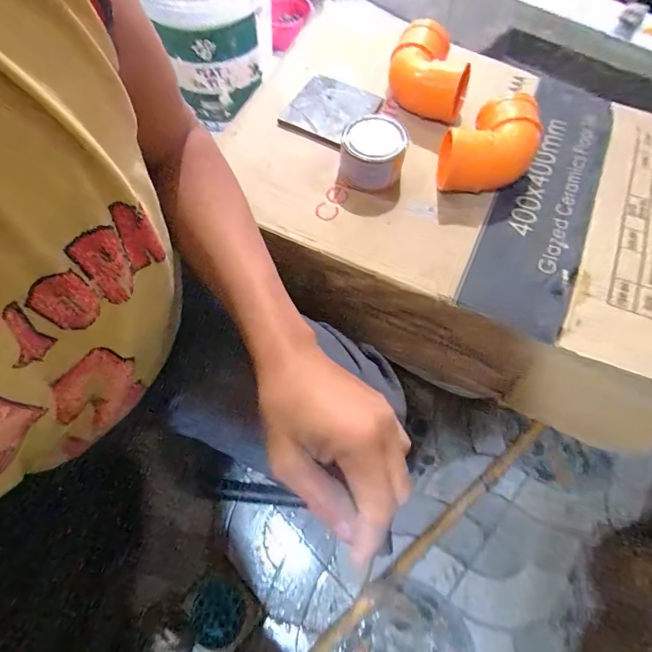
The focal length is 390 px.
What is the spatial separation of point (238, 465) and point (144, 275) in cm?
43.1

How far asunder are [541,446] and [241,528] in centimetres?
47.6

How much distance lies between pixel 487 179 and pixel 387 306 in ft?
0.556

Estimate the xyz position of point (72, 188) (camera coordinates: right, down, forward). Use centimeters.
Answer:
(-12.0, -6.6, 17.5)

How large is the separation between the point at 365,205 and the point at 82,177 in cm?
29.2

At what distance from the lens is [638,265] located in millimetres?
378

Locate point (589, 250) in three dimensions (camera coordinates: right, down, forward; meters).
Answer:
(0.258, -0.077, 0.389)

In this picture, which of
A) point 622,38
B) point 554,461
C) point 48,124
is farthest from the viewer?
point 622,38

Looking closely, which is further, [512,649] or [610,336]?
[512,649]

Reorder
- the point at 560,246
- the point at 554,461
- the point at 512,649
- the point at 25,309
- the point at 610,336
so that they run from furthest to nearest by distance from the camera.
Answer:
the point at 554,461, the point at 512,649, the point at 560,246, the point at 610,336, the point at 25,309

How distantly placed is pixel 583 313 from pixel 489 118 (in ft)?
0.710

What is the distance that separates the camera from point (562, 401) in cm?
39.5

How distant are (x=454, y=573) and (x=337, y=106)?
649mm

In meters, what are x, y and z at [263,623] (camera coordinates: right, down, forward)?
(-0.087, 0.401, 0.564)

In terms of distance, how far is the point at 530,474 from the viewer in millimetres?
634

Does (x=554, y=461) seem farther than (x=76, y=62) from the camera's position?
Yes

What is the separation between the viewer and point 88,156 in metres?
0.173

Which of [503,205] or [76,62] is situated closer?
[76,62]

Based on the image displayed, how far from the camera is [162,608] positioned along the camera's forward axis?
0.545 meters

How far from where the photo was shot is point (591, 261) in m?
0.381

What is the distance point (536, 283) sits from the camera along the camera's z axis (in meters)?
0.376

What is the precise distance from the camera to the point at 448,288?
1.231 feet

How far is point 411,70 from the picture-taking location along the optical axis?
440 mm
